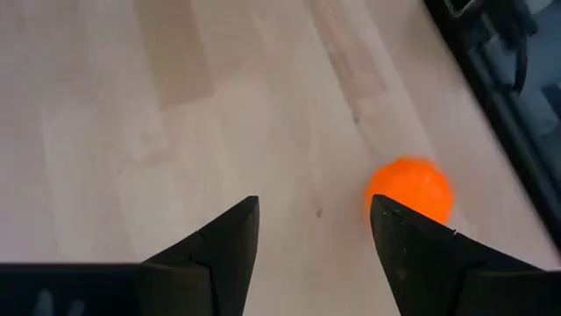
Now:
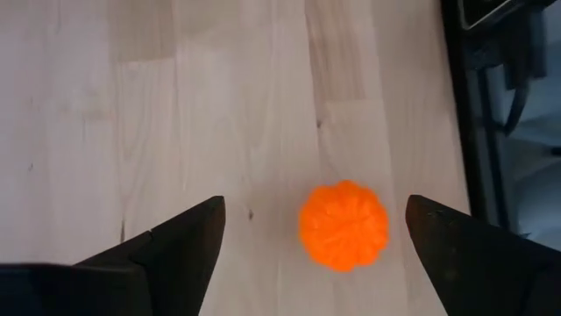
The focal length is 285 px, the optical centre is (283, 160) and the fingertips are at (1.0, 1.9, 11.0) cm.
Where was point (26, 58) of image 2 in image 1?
[84, 123]
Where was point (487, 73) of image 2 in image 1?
[485, 47]
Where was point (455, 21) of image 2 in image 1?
[444, 13]
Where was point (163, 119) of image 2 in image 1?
[217, 147]
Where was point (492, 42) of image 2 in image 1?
[481, 19]
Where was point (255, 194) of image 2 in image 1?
[318, 193]
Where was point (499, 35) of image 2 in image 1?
[487, 13]
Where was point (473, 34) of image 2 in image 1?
[464, 18]
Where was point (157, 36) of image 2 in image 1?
[196, 80]
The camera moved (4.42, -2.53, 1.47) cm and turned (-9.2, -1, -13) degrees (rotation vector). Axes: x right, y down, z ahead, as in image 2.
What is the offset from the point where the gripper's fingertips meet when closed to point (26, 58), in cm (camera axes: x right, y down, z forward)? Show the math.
Same point in image 1: (84, 123)
Lens distortion: small
With the camera's turn undone = (84, 123) rotated by (9.2, 1, 13) degrees = (101, 31)
Parallax in x = 101 - 26 = 75 px
Pixels from centre = 101 - 283 = -182 px
Depth = (focal length * move right - pixels from centre * move ahead) / parallax = (285 * 4.42 - (-182) * 1.47) / 75 = (1259.7 - (-267.54)) / 75 = 1527.24 / 75 = 20.4 cm
Right of the camera ~ -18.6 cm
Down from the camera ~ -7.4 cm
From the fingertips = (right, down, depth) - fingertips = (-18.6, -7.4, 20.4) - (1.0, 1.9, 11.0) = (-19.6, -9.3, 9.4) cm
Between the fingers? no
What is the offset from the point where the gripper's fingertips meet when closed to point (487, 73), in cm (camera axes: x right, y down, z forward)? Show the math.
Same point in image 1: (485, 47)
Lens distortion: small
With the camera's turn undone = (485, 47) rotated by (9.2, 1, 13) degrees = (534, 43)
Parallax in x = 534 - 487 = 47 px
Pixels from centre = 534 - 283 = 251 px
Depth = (focal length * move right - pixels from centre * move ahead) / parallax = (285 * 4.42 - 251 * 1.47) / 47 = (1259.7 - 368.97) / 47 = 890.73 / 47 = 19.0 cm
Right of the camera ~ 13.8 cm
Down from the camera ~ -5.9 cm
From the fingertips = (right, down, depth) - fingertips = (13.8, -5.9, 19.0) - (1.0, 1.9, 11.0) = (12.8, -7.8, 8.0) cm
Between the fingers? no
